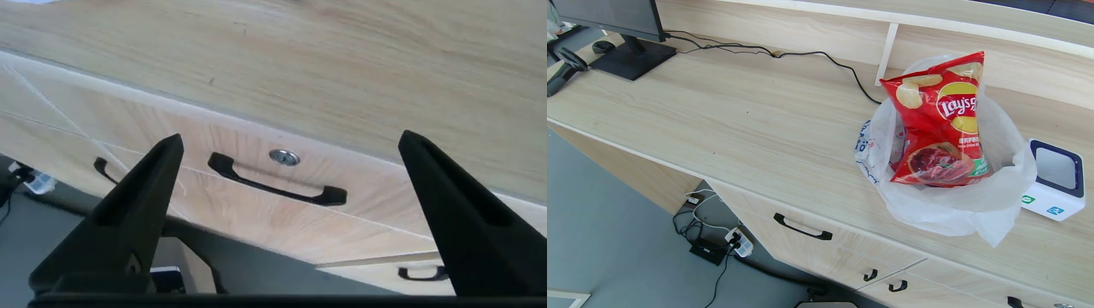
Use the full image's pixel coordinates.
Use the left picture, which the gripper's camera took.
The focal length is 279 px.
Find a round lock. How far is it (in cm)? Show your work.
Position in the image: (284, 157)
Opposite edges: (268, 153), (299, 161)
Size in pixels = √((299 - 268)² + (161 - 153)²) = 32 px
Real size ≈ 2.6 cm
Distance = focal length · real size / size in pixels = 279 · 2.6 / 32 = 22.7 cm
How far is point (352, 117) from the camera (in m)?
0.207
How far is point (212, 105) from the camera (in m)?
0.194
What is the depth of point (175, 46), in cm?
20.6
